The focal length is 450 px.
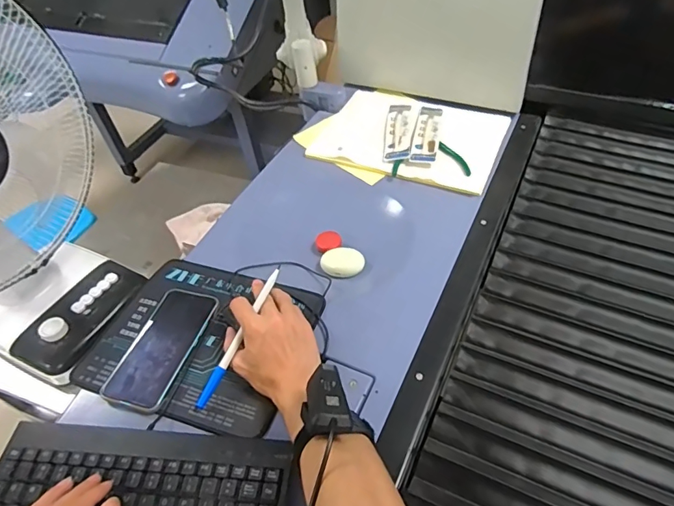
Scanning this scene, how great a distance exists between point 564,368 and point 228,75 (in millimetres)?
1253

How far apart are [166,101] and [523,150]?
107.9cm

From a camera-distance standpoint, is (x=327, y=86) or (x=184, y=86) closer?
(x=327, y=86)

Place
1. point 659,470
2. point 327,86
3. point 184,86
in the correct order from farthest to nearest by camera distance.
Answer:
point 184,86 > point 327,86 > point 659,470

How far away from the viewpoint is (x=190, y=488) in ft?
1.373

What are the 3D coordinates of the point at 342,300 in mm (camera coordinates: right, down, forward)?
(8, 64, 591)

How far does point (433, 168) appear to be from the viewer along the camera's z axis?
74.4 cm

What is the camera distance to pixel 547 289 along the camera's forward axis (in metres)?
0.581

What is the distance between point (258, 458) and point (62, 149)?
65.5cm

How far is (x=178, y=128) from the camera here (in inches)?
97.11

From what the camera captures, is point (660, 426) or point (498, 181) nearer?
point (660, 426)

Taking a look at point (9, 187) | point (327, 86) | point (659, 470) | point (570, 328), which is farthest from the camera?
point (327, 86)

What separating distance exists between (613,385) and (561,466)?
116 mm

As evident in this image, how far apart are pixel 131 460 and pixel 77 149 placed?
0.592m

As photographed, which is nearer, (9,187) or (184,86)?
(9,187)

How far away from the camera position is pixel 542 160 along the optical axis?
758 millimetres

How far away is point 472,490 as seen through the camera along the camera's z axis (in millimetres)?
422

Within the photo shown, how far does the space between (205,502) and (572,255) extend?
542mm

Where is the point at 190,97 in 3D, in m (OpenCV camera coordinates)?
(-0.435, -0.461, 1.407)

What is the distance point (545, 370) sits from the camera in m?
0.507

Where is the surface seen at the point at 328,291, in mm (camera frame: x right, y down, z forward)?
(-10, 53, 600)

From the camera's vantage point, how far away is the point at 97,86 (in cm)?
168.2

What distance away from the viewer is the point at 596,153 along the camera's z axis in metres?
0.765
